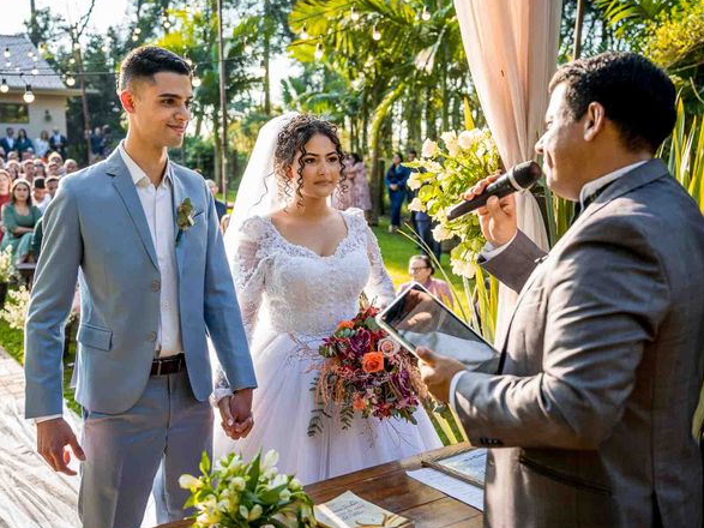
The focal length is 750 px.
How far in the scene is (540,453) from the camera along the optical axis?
1.75 m

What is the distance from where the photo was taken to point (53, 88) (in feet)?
90.2

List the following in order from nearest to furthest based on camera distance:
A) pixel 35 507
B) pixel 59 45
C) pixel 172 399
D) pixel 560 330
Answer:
pixel 560 330, pixel 172 399, pixel 35 507, pixel 59 45

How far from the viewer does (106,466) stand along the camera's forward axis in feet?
8.79

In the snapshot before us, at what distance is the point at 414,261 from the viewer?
7261 mm

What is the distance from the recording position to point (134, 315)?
104 inches

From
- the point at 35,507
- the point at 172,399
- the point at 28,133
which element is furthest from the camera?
the point at 28,133

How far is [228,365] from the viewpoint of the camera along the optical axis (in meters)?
2.91

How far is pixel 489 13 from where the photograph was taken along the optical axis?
2.89m

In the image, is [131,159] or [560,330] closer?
[560,330]

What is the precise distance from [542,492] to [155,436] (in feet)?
5.03

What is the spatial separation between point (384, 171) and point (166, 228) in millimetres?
17681

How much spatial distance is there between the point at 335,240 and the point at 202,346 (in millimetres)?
1142

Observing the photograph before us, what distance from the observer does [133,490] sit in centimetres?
274

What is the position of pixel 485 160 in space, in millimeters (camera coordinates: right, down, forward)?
(547, -426, 3094)

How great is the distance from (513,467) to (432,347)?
0.36 metres

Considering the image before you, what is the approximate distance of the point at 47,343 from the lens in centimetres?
259

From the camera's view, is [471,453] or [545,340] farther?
[471,453]

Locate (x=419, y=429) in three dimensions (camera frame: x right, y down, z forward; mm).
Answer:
(319, 784, 3594)

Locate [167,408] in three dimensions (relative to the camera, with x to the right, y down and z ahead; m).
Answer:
(-0.67, 0.53, 2.75)

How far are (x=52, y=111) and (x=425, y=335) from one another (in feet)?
96.8

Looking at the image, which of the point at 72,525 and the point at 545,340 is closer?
the point at 545,340

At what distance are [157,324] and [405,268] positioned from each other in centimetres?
987
